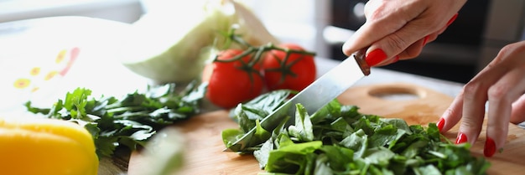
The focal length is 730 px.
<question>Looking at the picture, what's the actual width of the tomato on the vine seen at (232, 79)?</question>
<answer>About 2.7 in</answer>
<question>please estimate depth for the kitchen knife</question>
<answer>About 29.1 in</answer>
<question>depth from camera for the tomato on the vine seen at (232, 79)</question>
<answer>About 33.8 in</answer>
